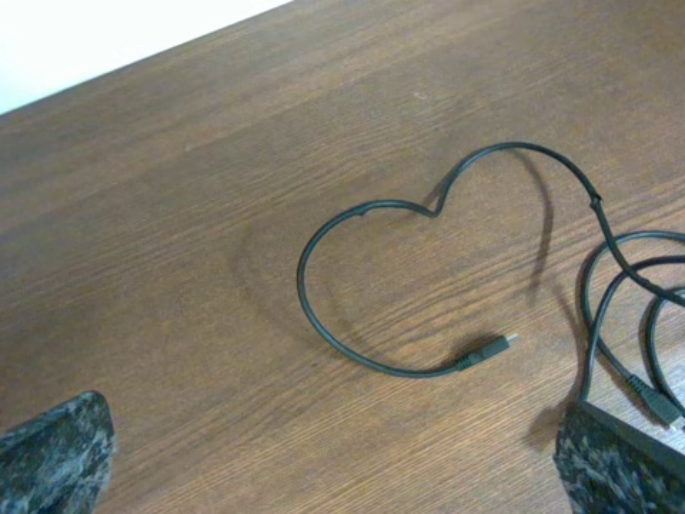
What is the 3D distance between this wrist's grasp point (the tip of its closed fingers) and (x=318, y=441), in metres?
0.27

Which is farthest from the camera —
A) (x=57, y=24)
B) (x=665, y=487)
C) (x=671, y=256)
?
(x=57, y=24)

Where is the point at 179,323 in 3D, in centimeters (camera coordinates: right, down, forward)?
(-13.7, 5.6, 38.8)

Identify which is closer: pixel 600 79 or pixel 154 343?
pixel 154 343

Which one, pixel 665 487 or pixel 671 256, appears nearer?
pixel 665 487

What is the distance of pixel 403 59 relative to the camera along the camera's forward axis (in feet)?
1.62

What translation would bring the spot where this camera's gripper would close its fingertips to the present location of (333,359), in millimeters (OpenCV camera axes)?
(-7, 47, 273)

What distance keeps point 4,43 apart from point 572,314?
1.885ft

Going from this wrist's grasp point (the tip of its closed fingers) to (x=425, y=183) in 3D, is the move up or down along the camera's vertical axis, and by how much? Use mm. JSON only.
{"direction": "up", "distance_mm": 102}

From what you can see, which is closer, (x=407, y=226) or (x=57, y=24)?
(x=407, y=226)

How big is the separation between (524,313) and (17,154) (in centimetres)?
51.3

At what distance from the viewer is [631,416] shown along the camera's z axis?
339mm

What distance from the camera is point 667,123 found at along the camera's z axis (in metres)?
0.44

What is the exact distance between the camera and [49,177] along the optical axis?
45.8 cm

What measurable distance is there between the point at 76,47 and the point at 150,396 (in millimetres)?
365

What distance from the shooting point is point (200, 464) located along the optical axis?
0.34 m

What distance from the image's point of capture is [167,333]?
0.39m

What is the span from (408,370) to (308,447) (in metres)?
0.09

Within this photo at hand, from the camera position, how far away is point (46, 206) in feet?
1.46

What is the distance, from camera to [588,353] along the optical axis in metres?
0.35

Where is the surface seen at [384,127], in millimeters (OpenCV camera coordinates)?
(42, -128, 458)

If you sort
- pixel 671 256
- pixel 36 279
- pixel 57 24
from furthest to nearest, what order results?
1. pixel 57 24
2. pixel 36 279
3. pixel 671 256

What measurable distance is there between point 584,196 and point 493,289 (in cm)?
12.7

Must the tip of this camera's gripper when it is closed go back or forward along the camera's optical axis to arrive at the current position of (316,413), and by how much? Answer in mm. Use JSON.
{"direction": "forward", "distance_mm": 257}

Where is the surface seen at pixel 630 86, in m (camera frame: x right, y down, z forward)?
(0.289, -0.172, 0.462)

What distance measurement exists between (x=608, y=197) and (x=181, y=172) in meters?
0.40

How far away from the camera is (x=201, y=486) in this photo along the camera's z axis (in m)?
0.34
